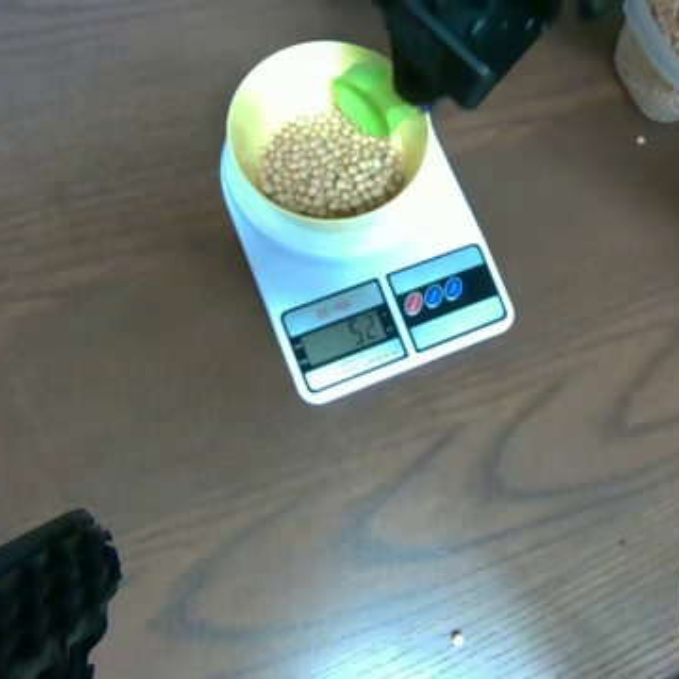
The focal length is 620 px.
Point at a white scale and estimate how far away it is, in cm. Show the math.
Location: (387, 298)
Endpoints: (256, 281), (464, 200)
Apparent span = √((464 − 256)² + (281 − 200)²) = 223 px
Physical span ≈ 14.9 cm
Depth = focal length × physical span / apparent span = 620 × 14.9 / 223 = 41.4 cm
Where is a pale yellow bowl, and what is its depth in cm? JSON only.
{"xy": [281, 93], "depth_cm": 37.9}
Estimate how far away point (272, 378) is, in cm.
39.8
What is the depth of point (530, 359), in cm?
42.0
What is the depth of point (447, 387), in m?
0.408
